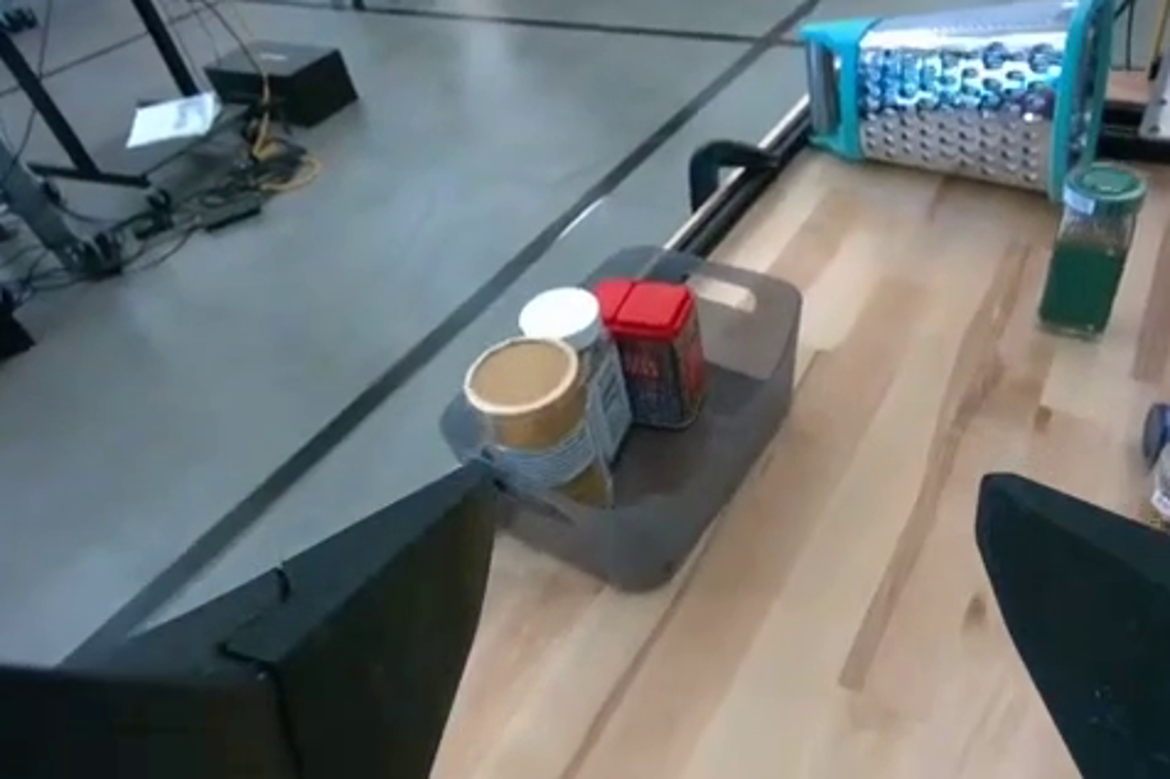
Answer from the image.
From the image, estimate how long the red-lidded container really is.
Answer: around 9.4 cm
What distance separates the red-lidded container from the camera?
Answer: around 47.5 cm
Can the hand, opened 3 cm, get around the red-lidded container?
Answer: nope
